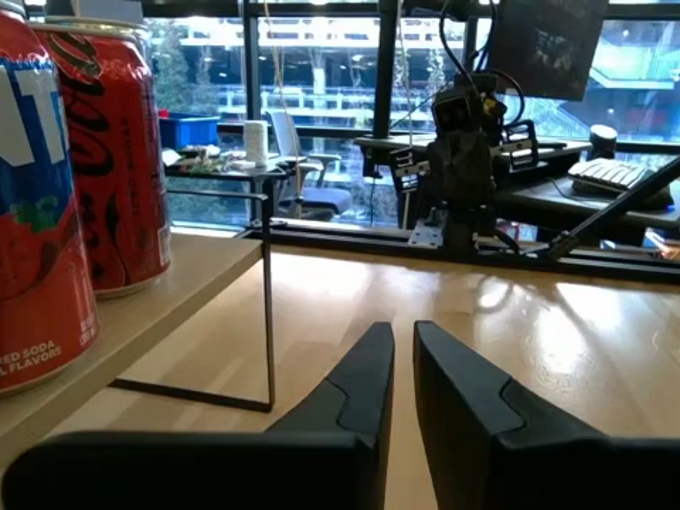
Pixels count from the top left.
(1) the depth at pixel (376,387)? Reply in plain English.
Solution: The depth is 2.8 in.
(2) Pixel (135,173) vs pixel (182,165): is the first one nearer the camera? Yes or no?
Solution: Yes.
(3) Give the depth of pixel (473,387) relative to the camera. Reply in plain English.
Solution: Somewhere near 2.8 in.
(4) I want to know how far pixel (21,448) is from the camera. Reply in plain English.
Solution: I'd estimate 5.7 in.
